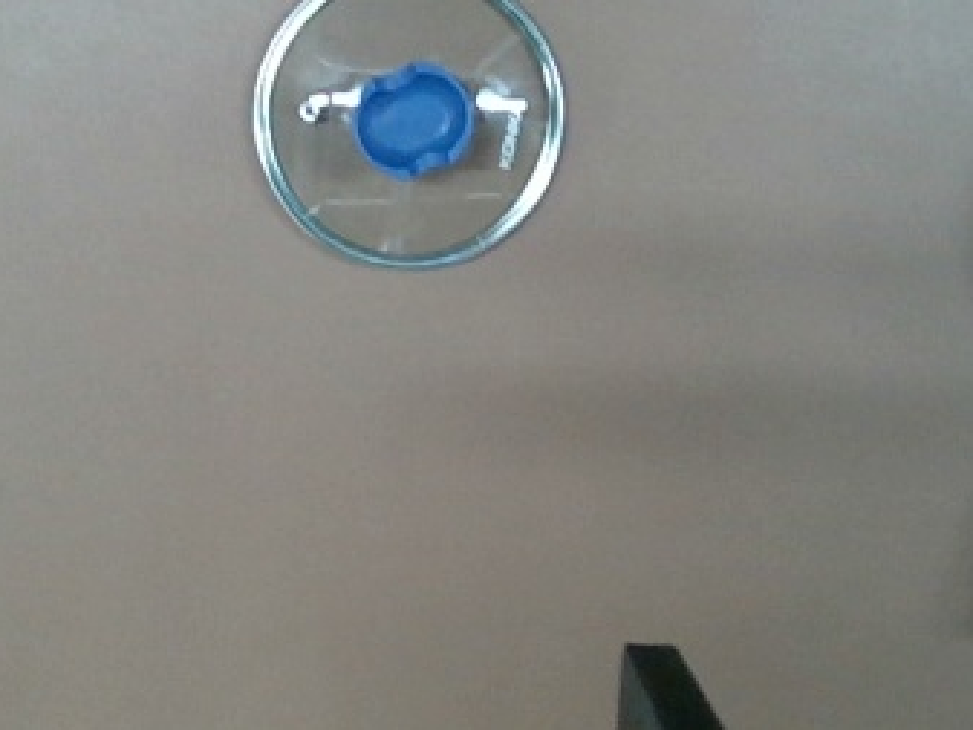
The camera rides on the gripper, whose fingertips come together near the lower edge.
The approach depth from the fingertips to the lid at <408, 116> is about 42.5cm.
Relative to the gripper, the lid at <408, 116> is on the right.
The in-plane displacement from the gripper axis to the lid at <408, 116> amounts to 3.4cm right and 11.3cm up.
